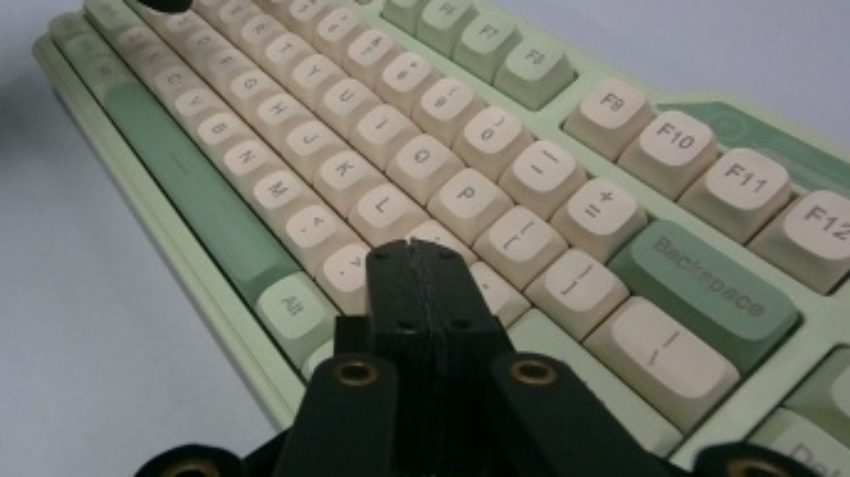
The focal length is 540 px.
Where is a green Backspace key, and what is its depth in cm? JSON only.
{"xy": [710, 280], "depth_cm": 11.9}
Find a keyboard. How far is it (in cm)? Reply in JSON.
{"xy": [359, 139], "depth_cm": 17.0}
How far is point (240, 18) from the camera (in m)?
0.214
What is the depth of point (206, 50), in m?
0.209
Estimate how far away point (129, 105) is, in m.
0.204
